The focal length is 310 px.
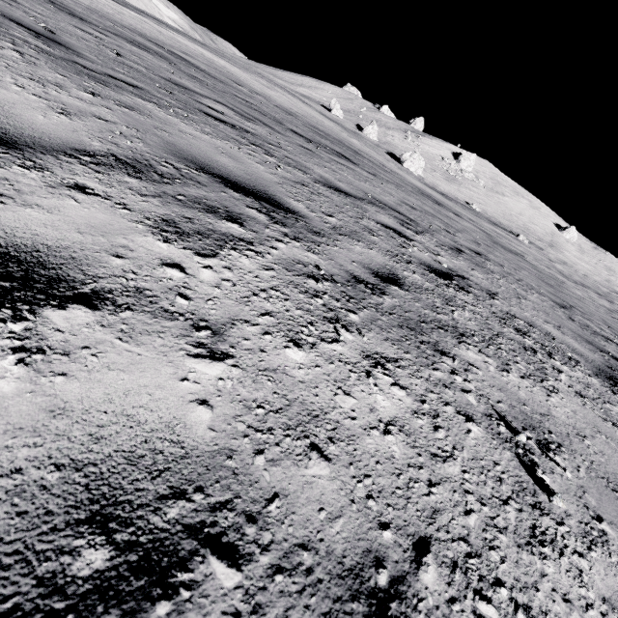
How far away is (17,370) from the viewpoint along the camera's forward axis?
0.82 m

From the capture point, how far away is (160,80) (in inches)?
218

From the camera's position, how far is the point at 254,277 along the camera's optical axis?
1611 millimetres

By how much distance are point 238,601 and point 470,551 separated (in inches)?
28.7

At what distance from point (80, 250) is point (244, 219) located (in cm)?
105

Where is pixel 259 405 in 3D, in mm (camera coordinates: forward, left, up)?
(1051, 169, -327)

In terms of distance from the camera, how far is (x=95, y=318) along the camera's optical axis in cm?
104

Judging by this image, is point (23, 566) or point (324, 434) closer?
point (23, 566)

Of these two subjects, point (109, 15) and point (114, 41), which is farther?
point (109, 15)

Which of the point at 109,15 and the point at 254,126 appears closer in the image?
the point at 254,126

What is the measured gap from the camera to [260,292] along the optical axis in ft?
5.04

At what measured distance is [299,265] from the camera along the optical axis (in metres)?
1.94

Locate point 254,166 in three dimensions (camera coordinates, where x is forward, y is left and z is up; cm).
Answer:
(342, 60, 158)

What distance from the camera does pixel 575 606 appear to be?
96 centimetres

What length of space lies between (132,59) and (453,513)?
8391 mm

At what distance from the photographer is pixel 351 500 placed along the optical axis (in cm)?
93

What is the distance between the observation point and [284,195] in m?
3.06

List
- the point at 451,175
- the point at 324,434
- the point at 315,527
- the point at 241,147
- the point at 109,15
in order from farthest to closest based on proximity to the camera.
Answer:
the point at 451,175 > the point at 109,15 > the point at 241,147 > the point at 324,434 > the point at 315,527

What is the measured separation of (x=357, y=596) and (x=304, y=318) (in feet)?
3.36

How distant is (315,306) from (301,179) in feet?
9.82

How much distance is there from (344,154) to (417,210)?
13.8 ft

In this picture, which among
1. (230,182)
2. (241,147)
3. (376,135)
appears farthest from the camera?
(376,135)

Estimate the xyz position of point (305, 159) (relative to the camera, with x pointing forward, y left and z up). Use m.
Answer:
(5.63, 0.06, 2.72)
